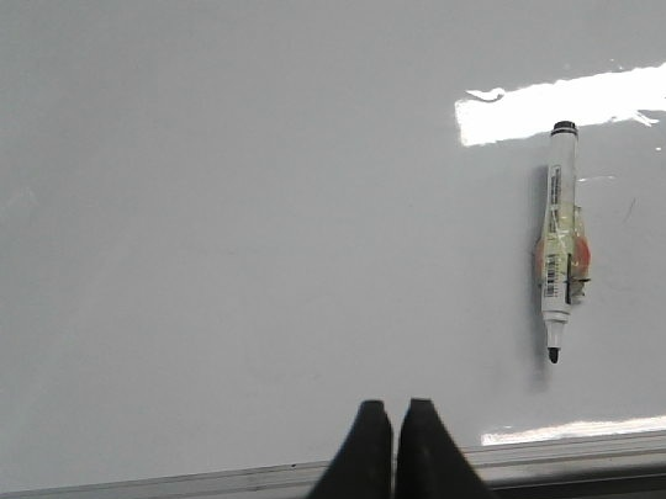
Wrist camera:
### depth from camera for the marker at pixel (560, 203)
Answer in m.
0.331

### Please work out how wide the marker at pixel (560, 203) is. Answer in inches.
0.7

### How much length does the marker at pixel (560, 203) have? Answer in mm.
136

